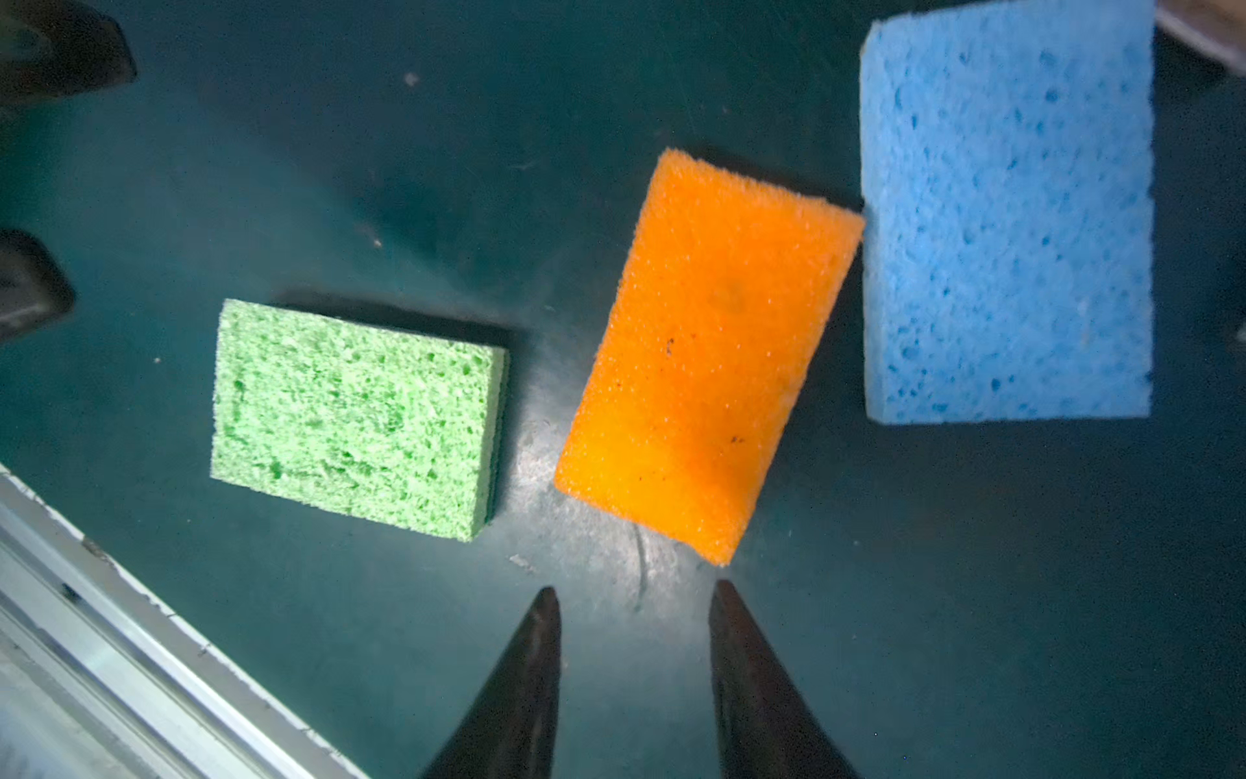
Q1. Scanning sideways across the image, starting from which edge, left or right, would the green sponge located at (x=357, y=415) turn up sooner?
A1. left

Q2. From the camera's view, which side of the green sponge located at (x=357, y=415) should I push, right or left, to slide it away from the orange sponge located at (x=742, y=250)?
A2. right

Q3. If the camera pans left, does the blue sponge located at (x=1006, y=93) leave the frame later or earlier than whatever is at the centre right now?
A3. earlier

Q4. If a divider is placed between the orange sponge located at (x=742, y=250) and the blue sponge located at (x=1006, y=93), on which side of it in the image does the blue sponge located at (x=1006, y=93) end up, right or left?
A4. right

